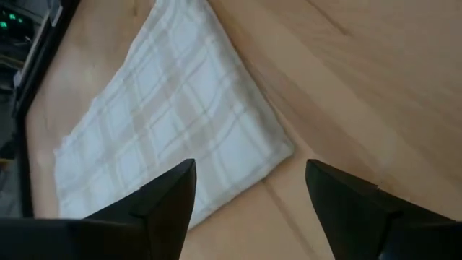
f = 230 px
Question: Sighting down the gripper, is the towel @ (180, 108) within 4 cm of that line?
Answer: no

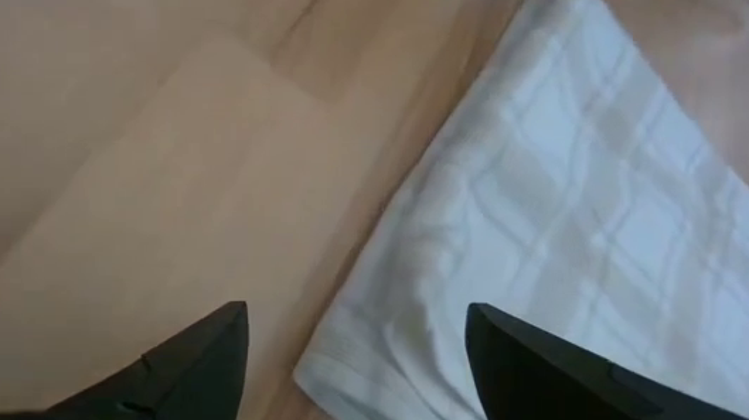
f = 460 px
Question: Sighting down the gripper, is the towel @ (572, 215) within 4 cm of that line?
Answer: no

